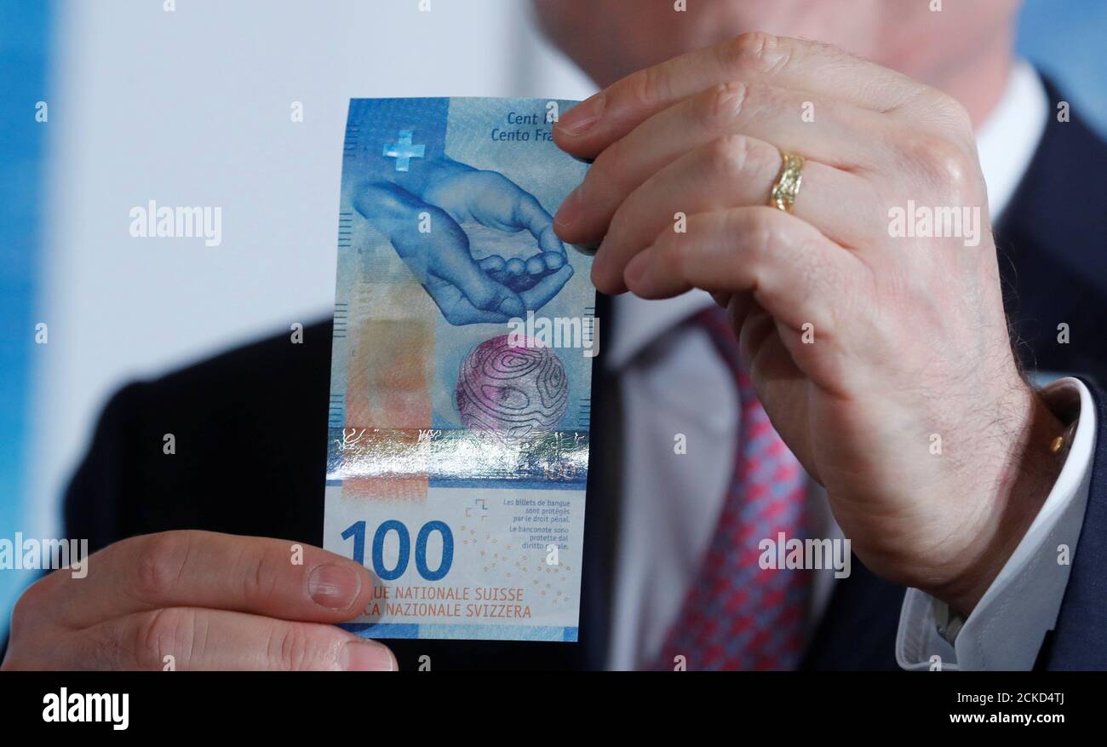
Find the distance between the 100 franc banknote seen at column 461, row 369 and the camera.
32.7 cm

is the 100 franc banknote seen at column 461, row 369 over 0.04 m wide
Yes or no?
yes

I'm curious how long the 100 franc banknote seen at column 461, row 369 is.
15.0 cm

